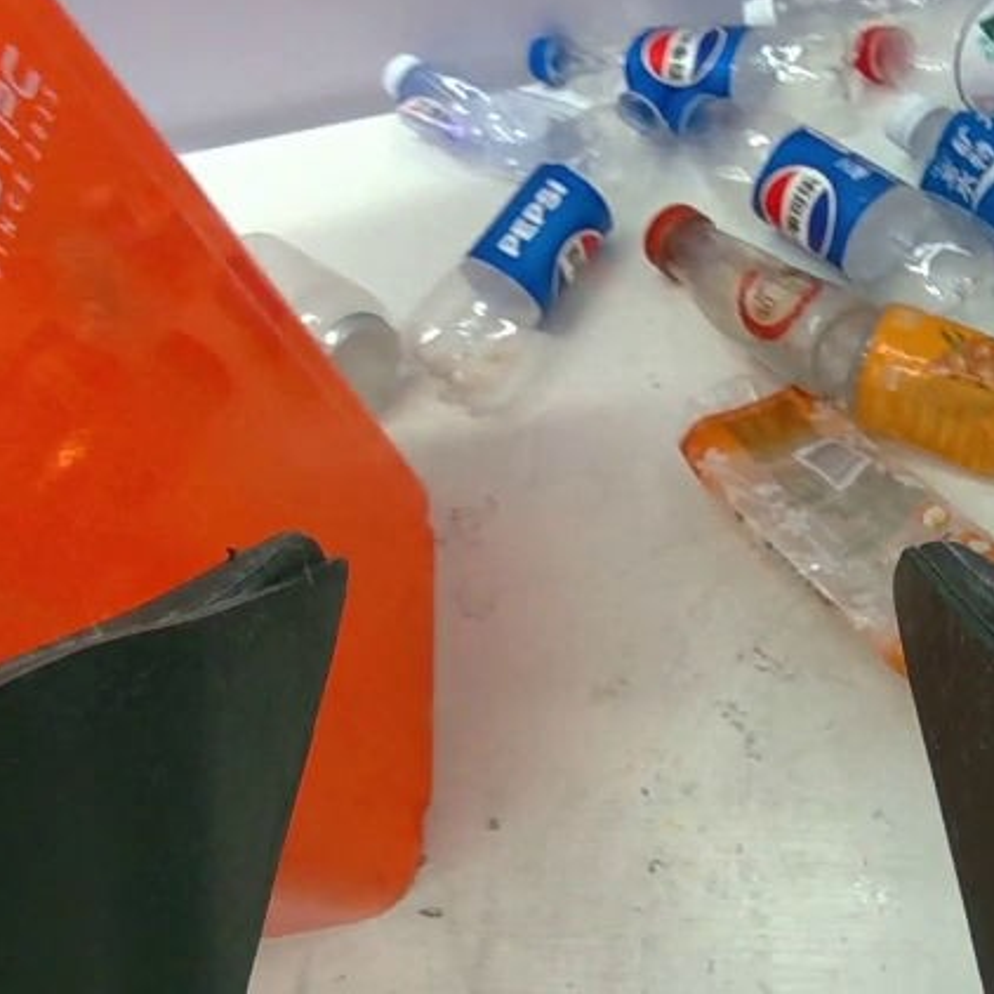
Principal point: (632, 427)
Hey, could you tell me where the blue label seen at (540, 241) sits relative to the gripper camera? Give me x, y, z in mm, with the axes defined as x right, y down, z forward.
-52, -104, 574
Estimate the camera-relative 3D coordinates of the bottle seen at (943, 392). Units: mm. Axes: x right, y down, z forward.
137, -16, 453
